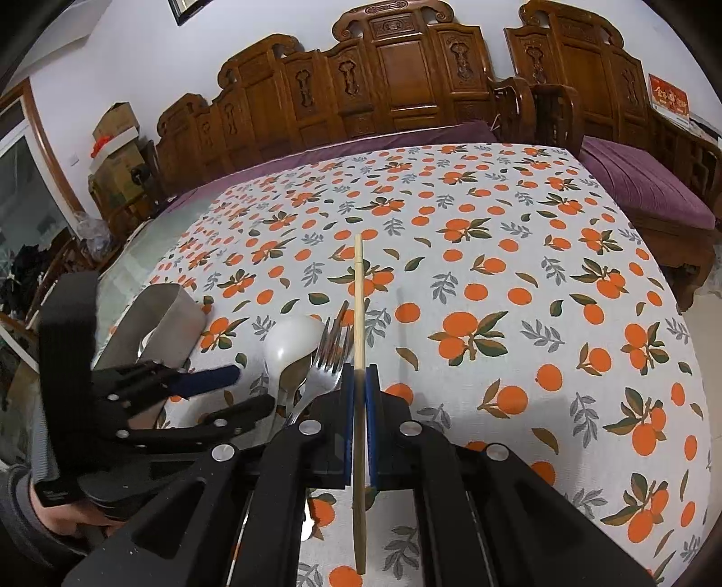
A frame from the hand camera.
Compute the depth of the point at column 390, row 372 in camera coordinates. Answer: Approximately 7.8 in.
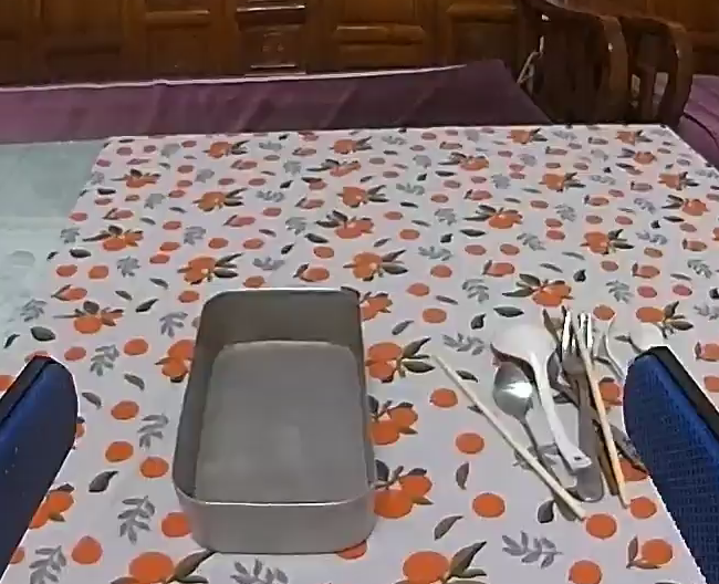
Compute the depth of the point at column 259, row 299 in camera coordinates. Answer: Approximately 21.4 in.
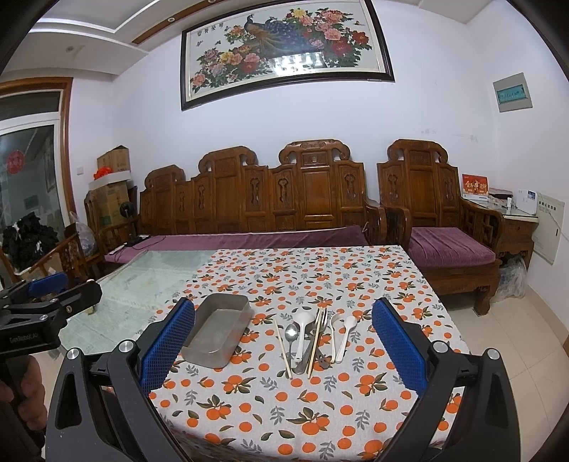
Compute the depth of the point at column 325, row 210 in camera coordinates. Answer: Approximately 60.2 in.
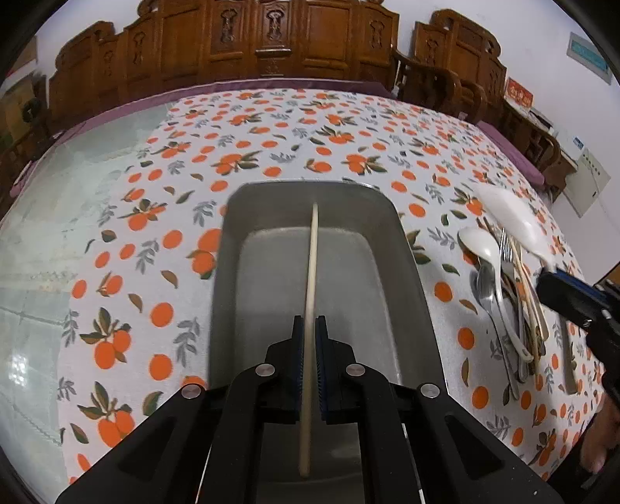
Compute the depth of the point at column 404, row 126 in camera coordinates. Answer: Approximately 15.9 in.
